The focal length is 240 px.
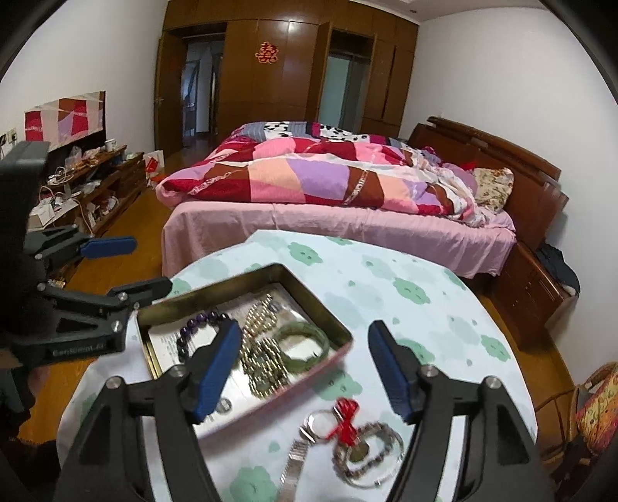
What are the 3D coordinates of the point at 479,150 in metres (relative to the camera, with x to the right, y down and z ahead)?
(1.532, -0.974, 1.438)

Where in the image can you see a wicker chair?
(572,411)

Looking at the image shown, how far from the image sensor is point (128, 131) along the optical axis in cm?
184.4

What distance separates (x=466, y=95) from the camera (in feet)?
5.160

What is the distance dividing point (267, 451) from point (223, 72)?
11.483ft

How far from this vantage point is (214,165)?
36.17 inches

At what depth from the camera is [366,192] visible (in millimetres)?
945

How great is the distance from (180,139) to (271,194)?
11.743 feet

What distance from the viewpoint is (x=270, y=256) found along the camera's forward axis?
38.9 centimetres

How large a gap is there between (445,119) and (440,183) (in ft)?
4.871

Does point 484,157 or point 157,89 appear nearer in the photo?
point 484,157

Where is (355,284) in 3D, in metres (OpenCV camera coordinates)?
(0.085, 0.033, 0.366)

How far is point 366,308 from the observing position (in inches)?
13.03

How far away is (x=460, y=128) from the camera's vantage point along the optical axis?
1.659 metres

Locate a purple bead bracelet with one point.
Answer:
[193, 323]

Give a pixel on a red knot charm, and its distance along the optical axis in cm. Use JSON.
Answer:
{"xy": [345, 419], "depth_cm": 19.2}

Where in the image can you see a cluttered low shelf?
(89,182)

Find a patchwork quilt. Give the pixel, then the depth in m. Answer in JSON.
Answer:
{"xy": [316, 174], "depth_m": 0.908}

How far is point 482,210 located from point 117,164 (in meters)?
2.772

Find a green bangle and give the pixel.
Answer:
(306,333)

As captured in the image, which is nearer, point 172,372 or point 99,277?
point 172,372

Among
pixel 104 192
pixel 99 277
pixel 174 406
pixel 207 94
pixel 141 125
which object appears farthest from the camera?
pixel 207 94

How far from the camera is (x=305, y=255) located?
0.406m
